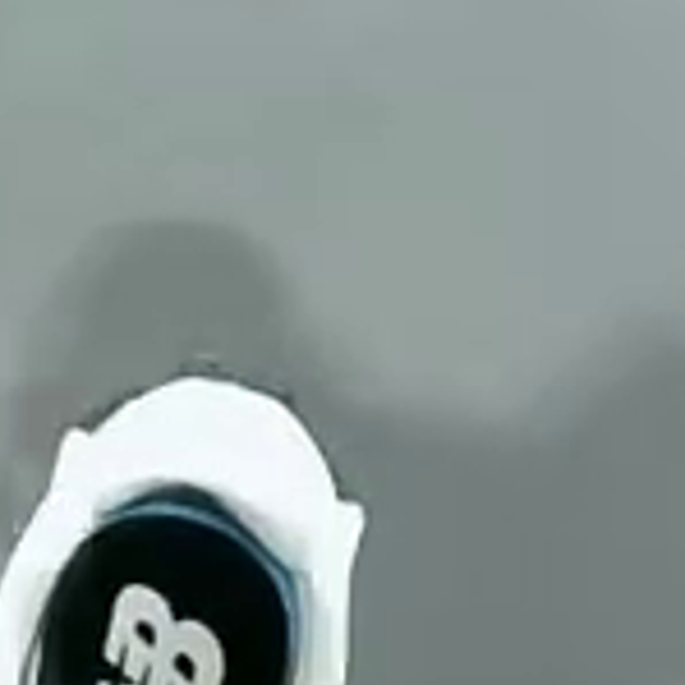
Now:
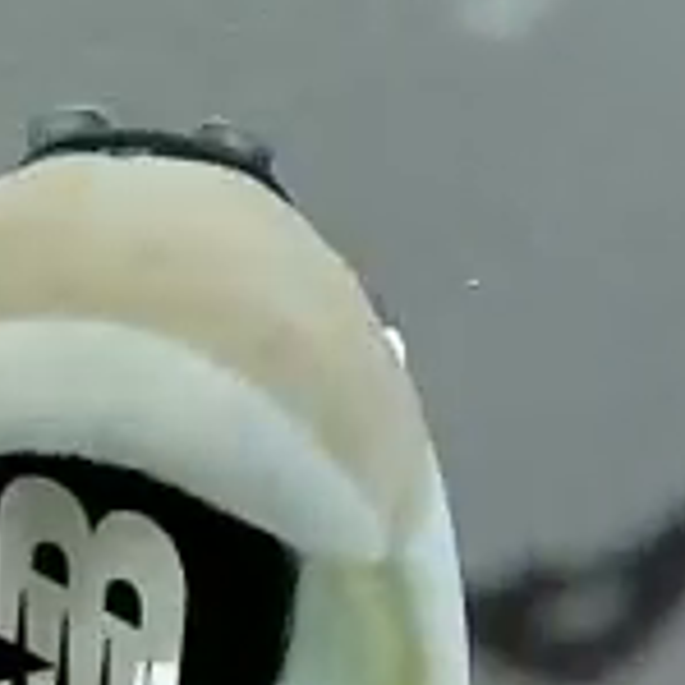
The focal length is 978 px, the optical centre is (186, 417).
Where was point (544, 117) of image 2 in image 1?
[480, 392]
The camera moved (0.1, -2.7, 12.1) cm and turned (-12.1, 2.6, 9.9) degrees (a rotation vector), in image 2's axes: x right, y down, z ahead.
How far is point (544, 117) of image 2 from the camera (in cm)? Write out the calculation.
Match in image 1: (480, 392)
Lens distortion: too large to triangulate
Estimated depth ≈ 17.9 cm
